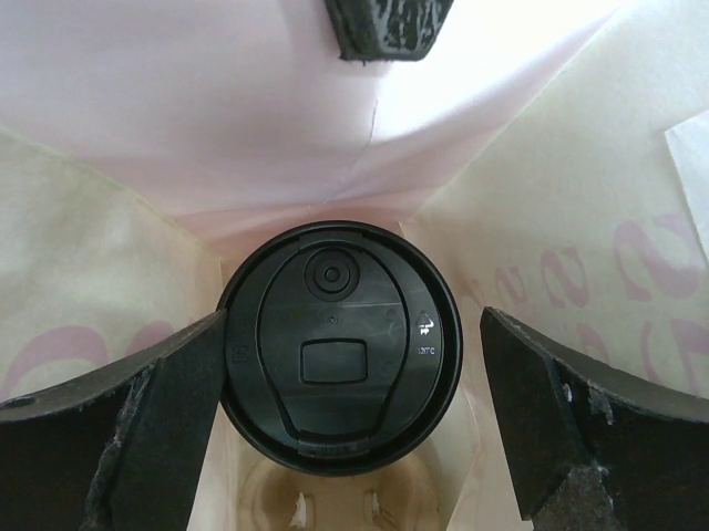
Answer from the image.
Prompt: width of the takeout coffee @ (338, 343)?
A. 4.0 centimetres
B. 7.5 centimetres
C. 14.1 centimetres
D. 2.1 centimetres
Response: B

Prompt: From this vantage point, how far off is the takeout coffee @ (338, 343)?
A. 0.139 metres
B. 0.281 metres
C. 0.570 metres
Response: A

